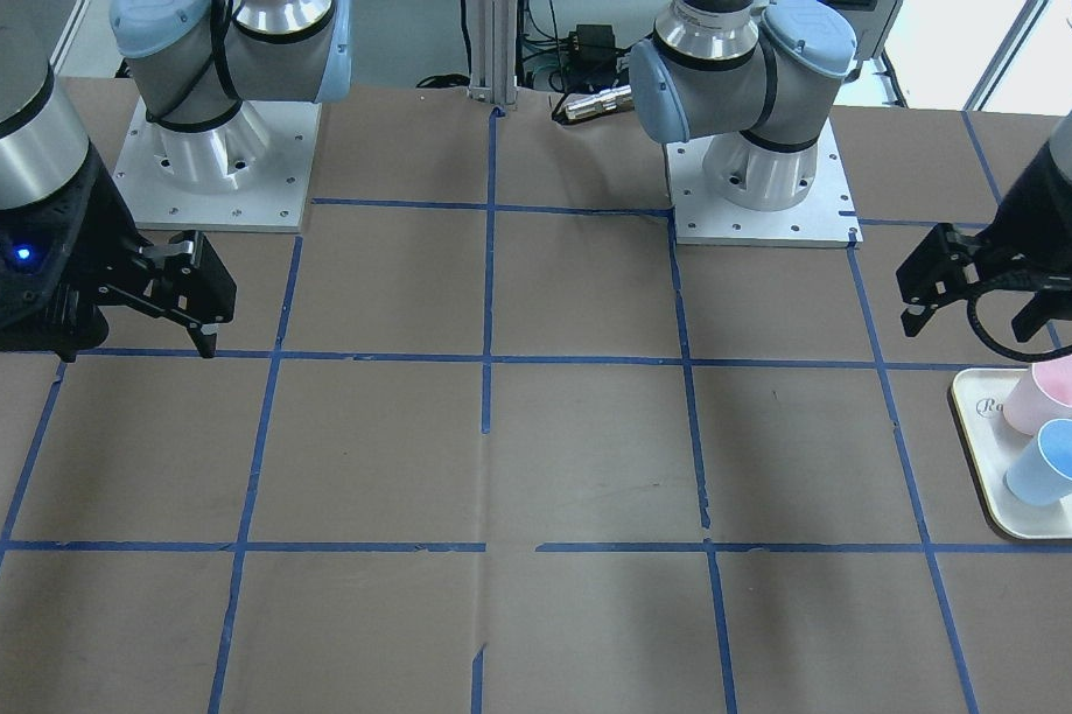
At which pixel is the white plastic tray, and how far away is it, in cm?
(981, 397), 97.2 cm
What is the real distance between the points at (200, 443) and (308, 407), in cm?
12.2
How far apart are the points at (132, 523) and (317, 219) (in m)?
0.449
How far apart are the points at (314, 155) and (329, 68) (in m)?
0.209
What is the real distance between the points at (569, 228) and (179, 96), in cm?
49.5
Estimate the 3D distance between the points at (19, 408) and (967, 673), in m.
1.049
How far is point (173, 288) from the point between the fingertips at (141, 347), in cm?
7.5
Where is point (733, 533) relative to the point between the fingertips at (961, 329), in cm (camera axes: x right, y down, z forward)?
-12.8, 19.1, 22.9
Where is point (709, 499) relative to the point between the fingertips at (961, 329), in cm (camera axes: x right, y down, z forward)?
-14.9, 15.7, 25.0
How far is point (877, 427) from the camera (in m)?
0.947
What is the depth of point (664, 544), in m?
0.864
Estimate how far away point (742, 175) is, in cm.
107.3
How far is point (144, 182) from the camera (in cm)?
107.5
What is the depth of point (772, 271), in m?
1.058
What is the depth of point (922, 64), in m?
2.515
